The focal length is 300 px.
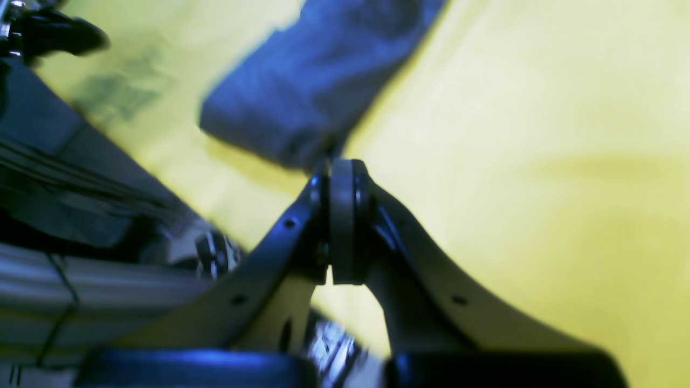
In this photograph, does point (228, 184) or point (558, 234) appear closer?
point (558, 234)

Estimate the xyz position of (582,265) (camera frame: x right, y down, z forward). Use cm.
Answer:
(17.9, 5.4, 22.2)

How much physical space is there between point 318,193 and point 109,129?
488mm

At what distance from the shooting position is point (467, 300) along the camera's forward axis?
59 mm

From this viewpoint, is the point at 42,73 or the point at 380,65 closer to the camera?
the point at 380,65

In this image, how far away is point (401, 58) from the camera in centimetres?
34.5

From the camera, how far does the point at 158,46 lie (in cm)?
48.4

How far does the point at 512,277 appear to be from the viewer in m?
0.231

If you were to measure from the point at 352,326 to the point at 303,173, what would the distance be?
0.158 metres

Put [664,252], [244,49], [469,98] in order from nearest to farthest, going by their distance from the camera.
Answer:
[664,252], [469,98], [244,49]

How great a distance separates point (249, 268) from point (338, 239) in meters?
0.033

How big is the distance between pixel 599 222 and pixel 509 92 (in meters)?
0.144

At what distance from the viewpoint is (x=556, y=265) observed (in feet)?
0.742

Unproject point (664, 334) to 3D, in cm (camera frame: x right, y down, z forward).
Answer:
(21.7, 9.5, 19.6)

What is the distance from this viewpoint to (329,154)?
12.46 inches

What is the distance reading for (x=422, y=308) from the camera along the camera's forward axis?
6.3cm

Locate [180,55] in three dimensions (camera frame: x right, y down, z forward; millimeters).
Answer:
(-259, -217, 460)

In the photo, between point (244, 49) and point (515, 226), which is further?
point (244, 49)

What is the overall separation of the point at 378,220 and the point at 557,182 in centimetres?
23.2

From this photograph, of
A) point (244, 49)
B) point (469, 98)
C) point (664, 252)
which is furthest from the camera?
point (244, 49)

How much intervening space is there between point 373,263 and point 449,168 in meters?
0.207

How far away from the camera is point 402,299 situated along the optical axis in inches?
2.91

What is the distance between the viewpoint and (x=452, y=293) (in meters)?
0.061
